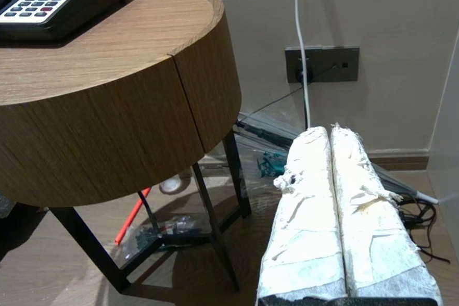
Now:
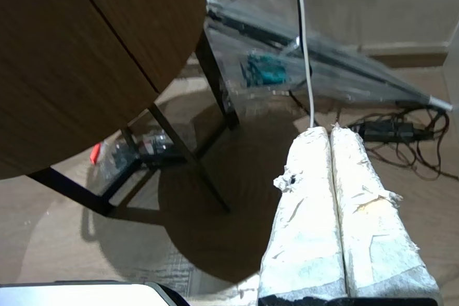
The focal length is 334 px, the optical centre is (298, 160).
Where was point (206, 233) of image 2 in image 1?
out of view
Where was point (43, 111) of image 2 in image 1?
[135, 150]
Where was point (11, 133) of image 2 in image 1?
[111, 163]
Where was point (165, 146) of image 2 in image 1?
[183, 231]
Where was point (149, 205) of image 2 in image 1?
[162, 283]
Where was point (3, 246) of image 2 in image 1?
out of view
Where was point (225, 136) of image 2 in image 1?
[238, 223]
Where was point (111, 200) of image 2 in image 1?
[128, 277]
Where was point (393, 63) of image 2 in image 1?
[384, 165]
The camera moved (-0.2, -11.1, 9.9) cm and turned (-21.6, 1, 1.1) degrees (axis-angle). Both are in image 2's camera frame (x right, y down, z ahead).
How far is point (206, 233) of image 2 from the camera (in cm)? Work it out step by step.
Same point in image 1: out of view, so can't triangulate
Depth by eye ≈ 70.7 cm
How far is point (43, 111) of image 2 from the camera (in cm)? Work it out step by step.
Same point in image 1: (135, 150)
Lens distortion: small
With the camera's turn undone = (135, 150) rotated by (21.6, -1, -1.1) degrees = (112, 19)
Shift in y = 19 - 111 = -92 px
Pixels from centre = 19 - 160 = -141 px
Depth = (focal length · move down - pixels from centre · move ahead) / shift = (334 · (-11.1) - (-141) · 9.9) / (-92) = (-3707.4 - (-1395.9)) / (-92) = -2311.5 / (-92) = 25.1 cm
